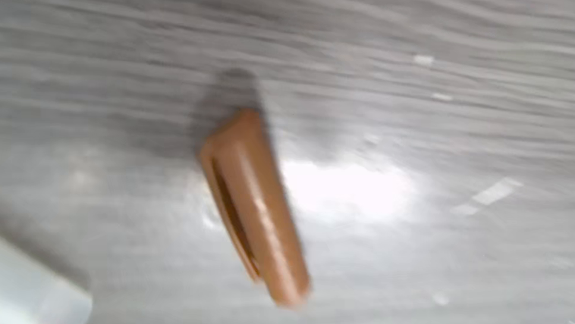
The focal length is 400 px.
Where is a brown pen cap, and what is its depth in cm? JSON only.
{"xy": [254, 206], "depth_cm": 9.8}
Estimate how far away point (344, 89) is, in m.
0.103
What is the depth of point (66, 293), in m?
0.104
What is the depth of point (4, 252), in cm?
9.5
